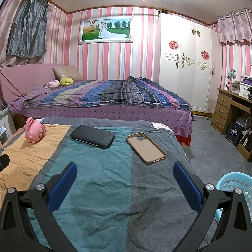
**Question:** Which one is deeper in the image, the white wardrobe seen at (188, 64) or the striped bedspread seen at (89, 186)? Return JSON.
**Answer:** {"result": "white wardrobe"}

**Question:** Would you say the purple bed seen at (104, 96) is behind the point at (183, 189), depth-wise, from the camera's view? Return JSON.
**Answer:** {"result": true}

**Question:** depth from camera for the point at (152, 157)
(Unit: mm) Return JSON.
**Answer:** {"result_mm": 326}

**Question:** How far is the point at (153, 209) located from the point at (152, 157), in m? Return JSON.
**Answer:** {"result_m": 0.161}

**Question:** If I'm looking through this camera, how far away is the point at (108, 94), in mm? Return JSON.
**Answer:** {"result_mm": 1029}

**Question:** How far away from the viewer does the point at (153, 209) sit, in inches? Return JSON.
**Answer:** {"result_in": 7.2}

